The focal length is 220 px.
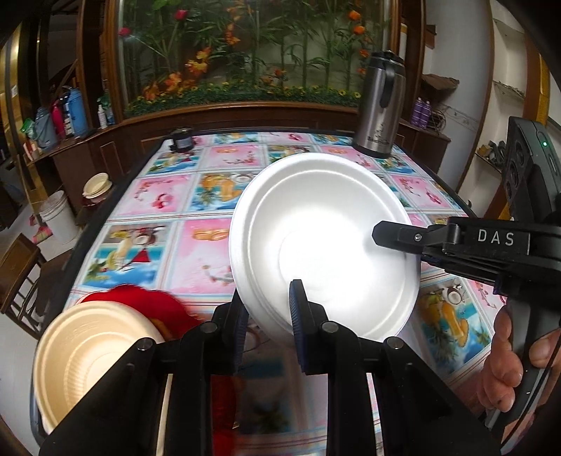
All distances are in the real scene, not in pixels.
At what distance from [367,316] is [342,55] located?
60.02 inches

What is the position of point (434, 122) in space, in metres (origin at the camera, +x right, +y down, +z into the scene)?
(1.231, -0.803, 1.110)

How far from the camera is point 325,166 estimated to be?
0.492 feet

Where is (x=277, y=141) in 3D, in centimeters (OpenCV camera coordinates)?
(2.1, -24.1, 56.0)

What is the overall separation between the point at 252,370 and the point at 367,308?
0.117 m

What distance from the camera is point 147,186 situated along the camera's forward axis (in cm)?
38.7

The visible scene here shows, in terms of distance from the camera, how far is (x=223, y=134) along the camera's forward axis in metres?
0.598

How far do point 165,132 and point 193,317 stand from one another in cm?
132.4

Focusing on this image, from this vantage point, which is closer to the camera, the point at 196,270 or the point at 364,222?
the point at 364,222

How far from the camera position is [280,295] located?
12.3cm

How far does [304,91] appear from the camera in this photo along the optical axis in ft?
3.731

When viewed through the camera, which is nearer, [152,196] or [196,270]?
[196,270]

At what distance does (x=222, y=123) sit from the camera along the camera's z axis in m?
1.161

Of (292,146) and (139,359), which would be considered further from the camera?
(292,146)

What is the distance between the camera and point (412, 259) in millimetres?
133

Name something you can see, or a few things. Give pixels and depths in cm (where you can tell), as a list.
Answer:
- cream bowl (87, 354)
- tablecloth (196, 245): 27.7 cm
- white foam plate (325, 241): 15.4 cm

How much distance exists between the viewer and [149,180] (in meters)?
0.406

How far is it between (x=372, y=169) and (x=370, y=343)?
0.492 metres
